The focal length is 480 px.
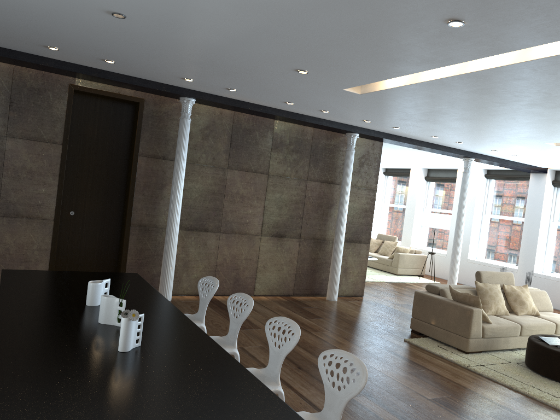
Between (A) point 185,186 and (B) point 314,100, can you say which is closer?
(B) point 314,100

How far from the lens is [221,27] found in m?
3.98

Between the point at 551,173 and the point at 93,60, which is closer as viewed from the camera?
the point at 93,60

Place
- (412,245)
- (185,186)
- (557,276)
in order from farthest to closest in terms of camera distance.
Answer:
1. (412,245)
2. (557,276)
3. (185,186)

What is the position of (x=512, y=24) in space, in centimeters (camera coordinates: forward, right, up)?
(322, 154, 123)

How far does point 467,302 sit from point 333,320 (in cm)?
185

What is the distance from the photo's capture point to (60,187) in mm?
6407

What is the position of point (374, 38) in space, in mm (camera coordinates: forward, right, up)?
(3806, 745, 1346)

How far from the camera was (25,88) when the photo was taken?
6.12 meters

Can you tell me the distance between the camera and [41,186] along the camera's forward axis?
20.7 feet

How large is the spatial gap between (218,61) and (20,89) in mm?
2817

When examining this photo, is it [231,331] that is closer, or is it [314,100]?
[231,331]

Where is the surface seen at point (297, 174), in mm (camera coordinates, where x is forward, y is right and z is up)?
(8145, 289, 602)

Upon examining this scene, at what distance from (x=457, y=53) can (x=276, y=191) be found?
443 cm

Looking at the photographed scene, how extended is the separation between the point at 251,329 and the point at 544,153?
6224 mm

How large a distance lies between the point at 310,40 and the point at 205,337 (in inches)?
99.4

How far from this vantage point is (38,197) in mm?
6296

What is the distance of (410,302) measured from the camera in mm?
9059

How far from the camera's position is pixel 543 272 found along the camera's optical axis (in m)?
10.9

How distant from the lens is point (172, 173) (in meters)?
7.12

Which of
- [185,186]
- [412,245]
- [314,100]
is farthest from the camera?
[412,245]

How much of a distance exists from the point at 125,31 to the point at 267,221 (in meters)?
4.15

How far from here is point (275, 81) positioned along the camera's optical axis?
5625 millimetres
